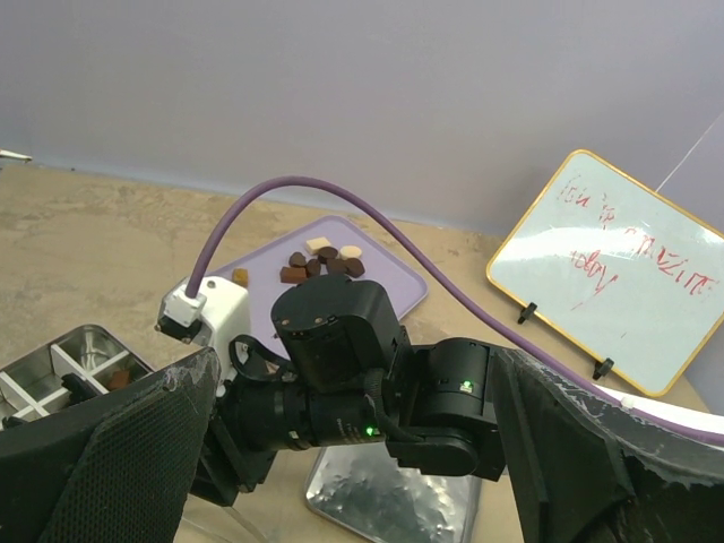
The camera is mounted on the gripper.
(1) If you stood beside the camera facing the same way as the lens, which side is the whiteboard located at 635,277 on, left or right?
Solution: Right.
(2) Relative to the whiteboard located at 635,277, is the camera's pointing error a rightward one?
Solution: No.
